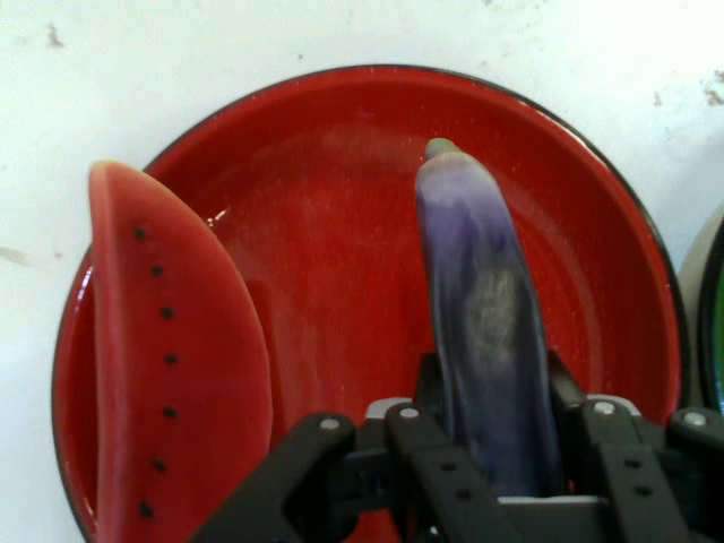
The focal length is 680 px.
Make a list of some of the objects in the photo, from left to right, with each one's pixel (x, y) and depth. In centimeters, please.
1. red watermelon slice: [183, 382]; 24.5 cm
2. red plate: [307, 182]; 31.8 cm

